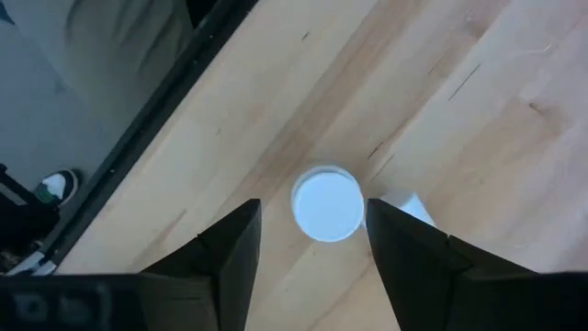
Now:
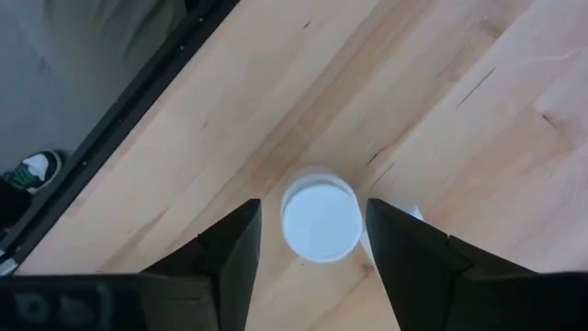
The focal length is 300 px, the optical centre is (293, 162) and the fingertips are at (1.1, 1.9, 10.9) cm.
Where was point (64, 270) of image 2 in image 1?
[97, 270]
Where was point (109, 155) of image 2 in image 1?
[135, 161]
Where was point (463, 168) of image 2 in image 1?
[458, 157]
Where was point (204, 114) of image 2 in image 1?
[216, 121]
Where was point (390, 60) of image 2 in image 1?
[382, 63]
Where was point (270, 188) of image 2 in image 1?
[279, 185]
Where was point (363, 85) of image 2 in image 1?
[360, 87]
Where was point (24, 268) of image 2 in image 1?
[61, 268]
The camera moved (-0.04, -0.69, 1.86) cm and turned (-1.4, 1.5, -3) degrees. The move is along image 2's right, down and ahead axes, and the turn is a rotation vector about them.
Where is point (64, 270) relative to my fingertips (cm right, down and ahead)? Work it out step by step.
In image 1: (97, 270)
Lens distortion: small
With the camera's turn undone = (97, 270) rotated by (1.4, -1.5, 3) degrees = (82, 253)
Disparity in x = 82 − 64 = 18 px
Pixels from centre = 82 − 293 = -211 px
Depth = (focal length × move right − pixels from centre × move ahead) / disparity = (300 × (-0.04) − (-211) × 1.86) / 18 = (-12 − (-392.46)) / 18 = 380.46 / 18 = 21.1 cm
Right of the camera ≈ -16.3 cm
Down from the camera ≈ 7.7 cm
Offset = (right, down, depth) − fingertips = (-16.3, 7.7, 21.1) − (1.1, 1.9, 10.9) = (-17.4, 5.8, 10.2) cm
Between the fingers? no
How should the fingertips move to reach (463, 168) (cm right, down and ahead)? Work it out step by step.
In image 1: (458, 157)
Lens distortion: small
With the camera's turn undone = (458, 157) rotated by (1.4, -1.5, 3) degrees = (448, 158)
Disparity in x = 448 − 463 = -15 px
Pixels from centre = 448 − 293 = 155 px
Depth = (focal length × move right − pixels from centre × move ahead) / disparity = (300 × (-0.04) − 155 × 1.86) / (-15) = (-12 − 288.3) / (-15) = -300.3 / (-15) = 20.0 cm
Right of the camera ≈ 11.5 cm
Down from the camera ≈ 0.4 cm
Offset = (right, down, depth) − fingertips = (11.5, 0.4, 20.0) − (1.1, 1.9, 10.9) = (10.4, -1.5, 9.1) cm
Between the fingers? no
